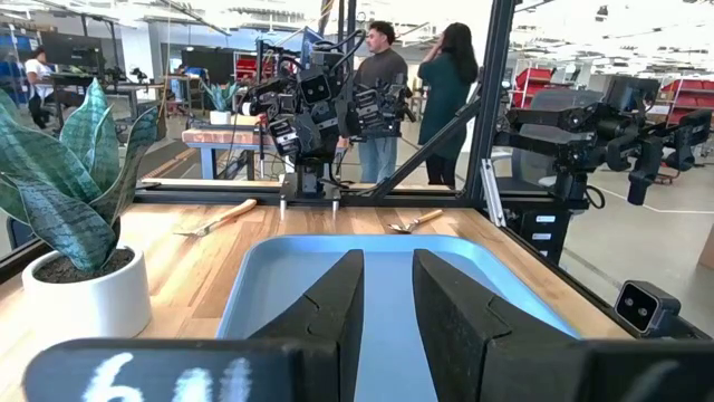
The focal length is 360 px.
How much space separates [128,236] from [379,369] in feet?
1.553

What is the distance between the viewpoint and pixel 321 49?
63.6 centimetres

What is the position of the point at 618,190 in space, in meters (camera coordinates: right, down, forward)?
(3.001, -0.162, 4.143)

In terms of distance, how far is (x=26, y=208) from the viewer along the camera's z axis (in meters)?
0.277

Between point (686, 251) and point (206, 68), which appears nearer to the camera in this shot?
point (686, 251)

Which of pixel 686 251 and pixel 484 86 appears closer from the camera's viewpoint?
pixel 484 86

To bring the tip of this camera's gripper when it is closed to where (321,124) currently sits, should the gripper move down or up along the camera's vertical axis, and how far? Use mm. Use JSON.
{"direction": "up", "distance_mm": 150}

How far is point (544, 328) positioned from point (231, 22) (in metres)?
4.929

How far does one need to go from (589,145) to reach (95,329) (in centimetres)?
91.9

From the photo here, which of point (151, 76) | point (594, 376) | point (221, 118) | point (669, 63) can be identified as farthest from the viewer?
point (151, 76)

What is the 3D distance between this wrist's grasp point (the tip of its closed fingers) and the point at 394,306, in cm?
34.3

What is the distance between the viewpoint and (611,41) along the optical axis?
12.266 feet

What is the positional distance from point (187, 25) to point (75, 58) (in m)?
1.256

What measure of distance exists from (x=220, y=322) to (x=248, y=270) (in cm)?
11.1

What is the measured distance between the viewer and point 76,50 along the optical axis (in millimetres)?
3931

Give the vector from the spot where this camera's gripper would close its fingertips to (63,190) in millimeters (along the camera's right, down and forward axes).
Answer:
(-254, -31, 184)

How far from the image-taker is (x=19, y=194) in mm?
289

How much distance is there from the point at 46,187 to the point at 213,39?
4669mm

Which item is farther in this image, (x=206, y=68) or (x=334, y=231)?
(x=206, y=68)

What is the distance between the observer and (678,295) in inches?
89.50

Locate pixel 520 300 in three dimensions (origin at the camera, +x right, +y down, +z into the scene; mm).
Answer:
(198, 119, 443)

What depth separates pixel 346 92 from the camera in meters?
0.625

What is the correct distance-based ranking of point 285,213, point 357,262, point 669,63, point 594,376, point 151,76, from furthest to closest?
1. point 151,76
2. point 669,63
3. point 285,213
4. point 357,262
5. point 594,376

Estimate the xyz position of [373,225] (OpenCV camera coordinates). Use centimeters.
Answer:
(2.6, 3.9, 69.0)

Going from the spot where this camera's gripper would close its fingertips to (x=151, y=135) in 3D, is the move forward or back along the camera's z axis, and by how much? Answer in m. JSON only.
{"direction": "forward", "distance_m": 0.200}

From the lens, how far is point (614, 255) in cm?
277.5

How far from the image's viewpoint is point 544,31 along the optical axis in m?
3.896
